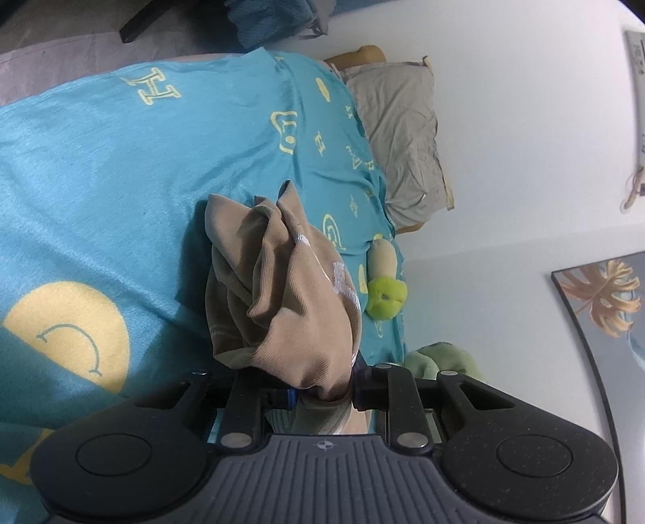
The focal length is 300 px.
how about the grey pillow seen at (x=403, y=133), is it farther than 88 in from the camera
no
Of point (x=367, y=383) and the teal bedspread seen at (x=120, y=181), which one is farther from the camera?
the teal bedspread seen at (x=120, y=181)
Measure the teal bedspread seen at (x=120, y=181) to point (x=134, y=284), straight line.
2.5 in
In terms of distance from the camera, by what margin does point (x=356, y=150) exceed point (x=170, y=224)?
23.9 in
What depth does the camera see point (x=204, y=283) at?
7.5 in
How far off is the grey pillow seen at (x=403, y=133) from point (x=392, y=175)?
6.6 in
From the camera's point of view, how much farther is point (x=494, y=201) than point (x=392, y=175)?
8.8 in
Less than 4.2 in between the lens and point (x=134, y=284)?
no
